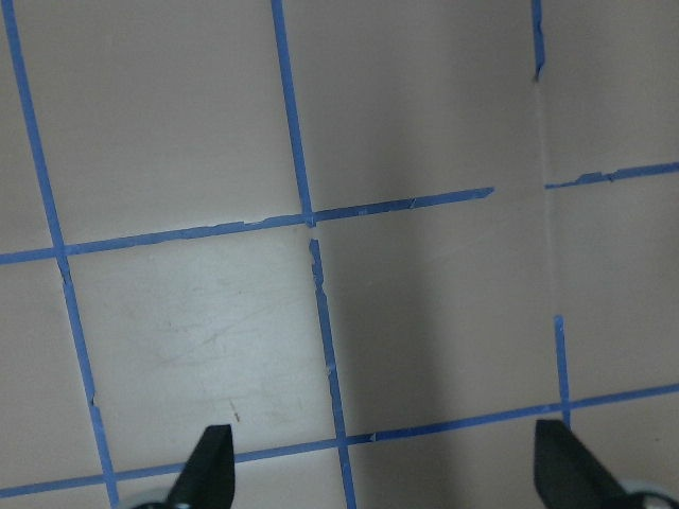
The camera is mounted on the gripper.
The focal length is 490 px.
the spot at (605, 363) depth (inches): 20.6
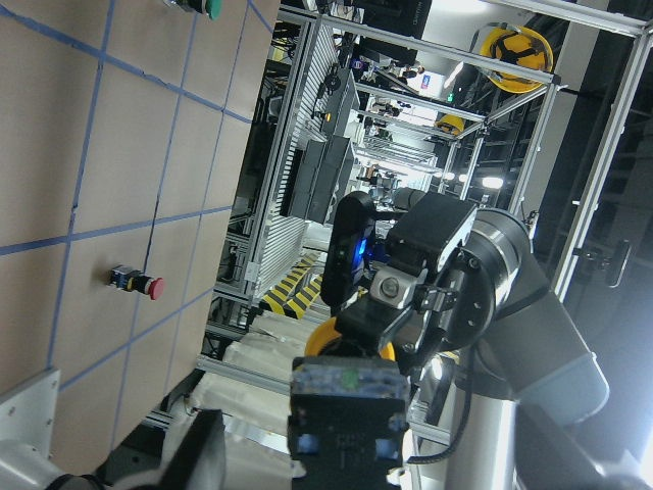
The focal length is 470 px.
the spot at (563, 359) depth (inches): 14.0
